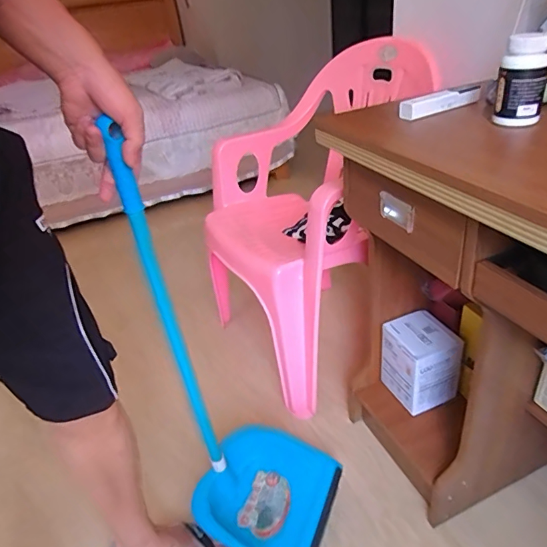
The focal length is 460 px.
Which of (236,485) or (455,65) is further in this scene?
(455,65)

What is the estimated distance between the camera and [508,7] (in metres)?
0.874

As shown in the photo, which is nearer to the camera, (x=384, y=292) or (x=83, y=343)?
(x=83, y=343)

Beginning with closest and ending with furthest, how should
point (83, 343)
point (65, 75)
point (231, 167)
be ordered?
point (65, 75) → point (83, 343) → point (231, 167)

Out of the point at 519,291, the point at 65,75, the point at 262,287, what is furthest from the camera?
the point at 262,287

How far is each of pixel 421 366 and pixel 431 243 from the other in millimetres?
373

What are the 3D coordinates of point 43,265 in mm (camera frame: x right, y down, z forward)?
(-299, -10, 598)

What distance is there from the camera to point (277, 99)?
7.895ft

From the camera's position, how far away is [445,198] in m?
0.548

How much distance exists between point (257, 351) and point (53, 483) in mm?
615

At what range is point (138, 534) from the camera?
2.737 feet

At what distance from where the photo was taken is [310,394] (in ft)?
3.817

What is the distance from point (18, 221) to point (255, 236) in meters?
0.721

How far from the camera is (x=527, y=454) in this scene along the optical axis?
0.927m

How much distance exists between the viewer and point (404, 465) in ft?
3.398

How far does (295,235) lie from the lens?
4.006 feet

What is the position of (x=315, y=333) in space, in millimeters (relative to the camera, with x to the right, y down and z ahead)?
(100, 145, 1103)

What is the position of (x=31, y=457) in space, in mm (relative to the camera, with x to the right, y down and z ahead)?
(-572, 435, 1088)

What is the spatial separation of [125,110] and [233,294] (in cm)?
113.8

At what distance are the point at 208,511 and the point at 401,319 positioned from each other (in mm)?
555

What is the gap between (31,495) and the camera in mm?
1013

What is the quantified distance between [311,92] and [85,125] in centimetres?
99.3
